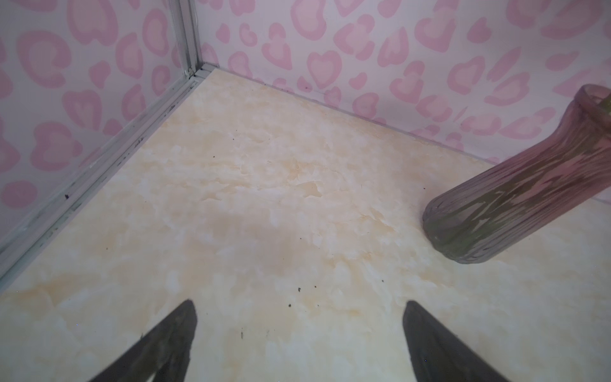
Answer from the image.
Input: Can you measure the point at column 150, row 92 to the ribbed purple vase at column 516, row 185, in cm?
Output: ~59.2 cm
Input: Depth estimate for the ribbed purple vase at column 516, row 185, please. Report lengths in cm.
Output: Looks like 23.4 cm.
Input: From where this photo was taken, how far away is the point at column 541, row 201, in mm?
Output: Somewhere near 222 mm.
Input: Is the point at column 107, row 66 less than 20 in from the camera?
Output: yes
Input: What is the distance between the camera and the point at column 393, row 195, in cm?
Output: 37.1 cm or so.
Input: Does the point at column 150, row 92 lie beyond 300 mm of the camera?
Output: yes
